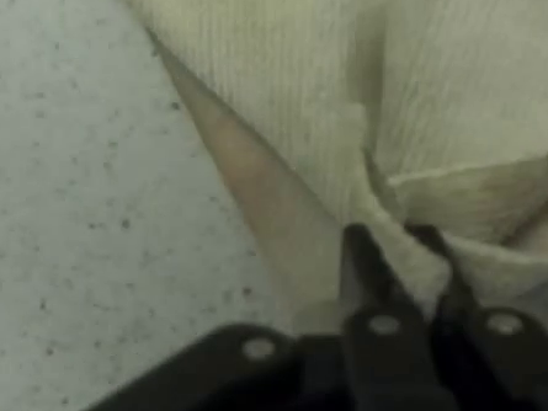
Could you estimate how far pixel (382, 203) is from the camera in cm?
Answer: approx. 17.1 cm
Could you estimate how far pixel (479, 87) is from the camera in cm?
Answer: approx. 16.6 cm
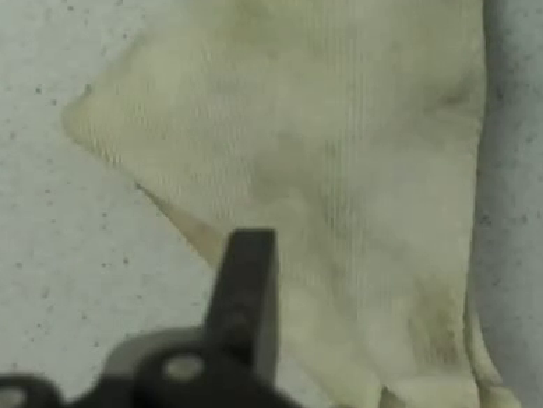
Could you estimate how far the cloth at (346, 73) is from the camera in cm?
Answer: approx. 33.9 cm
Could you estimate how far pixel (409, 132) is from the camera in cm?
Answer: approx. 34.9 cm
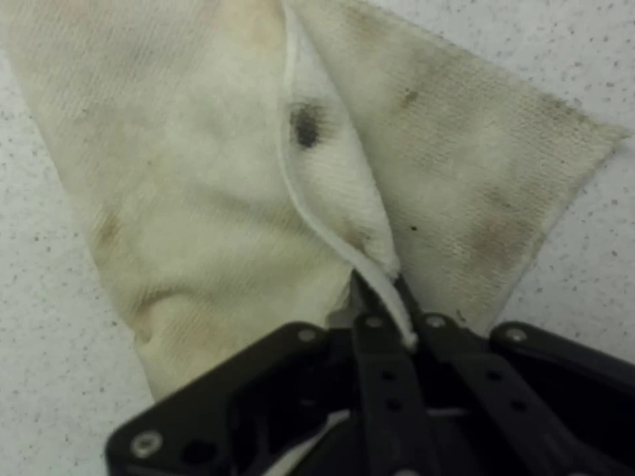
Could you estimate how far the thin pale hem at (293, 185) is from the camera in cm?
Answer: approx. 18.2 cm
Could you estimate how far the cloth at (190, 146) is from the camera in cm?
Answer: approx. 19.2 cm
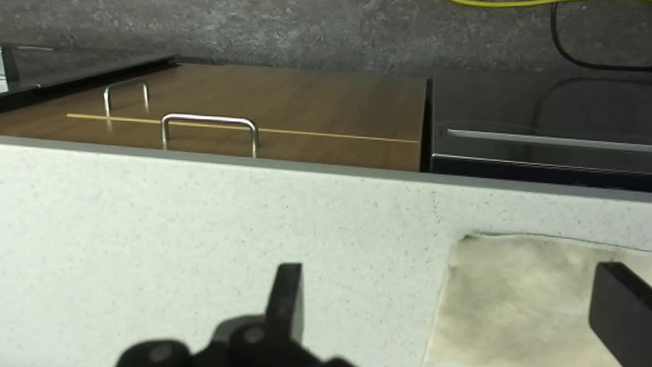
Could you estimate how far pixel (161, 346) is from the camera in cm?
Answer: approx. 10.7 cm
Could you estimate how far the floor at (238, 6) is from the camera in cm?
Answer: approx. 130.8 cm
